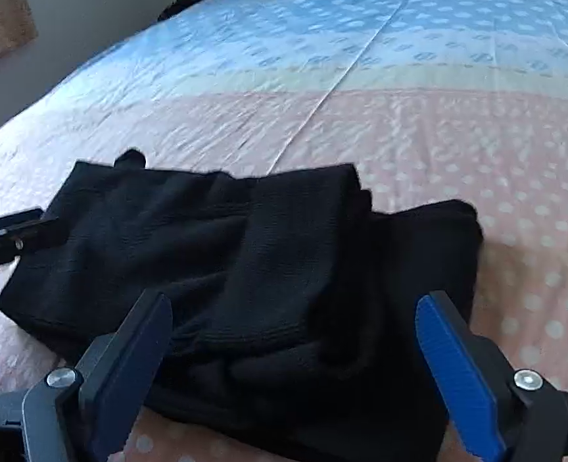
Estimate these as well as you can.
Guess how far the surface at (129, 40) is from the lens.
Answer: 1036 millimeters
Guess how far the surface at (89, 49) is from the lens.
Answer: 1642 millimeters
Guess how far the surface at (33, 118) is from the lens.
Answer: 668 millimeters
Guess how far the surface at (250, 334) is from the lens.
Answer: 167 millimeters
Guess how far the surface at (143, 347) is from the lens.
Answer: 92 millimeters
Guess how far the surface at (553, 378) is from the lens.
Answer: 146 millimeters
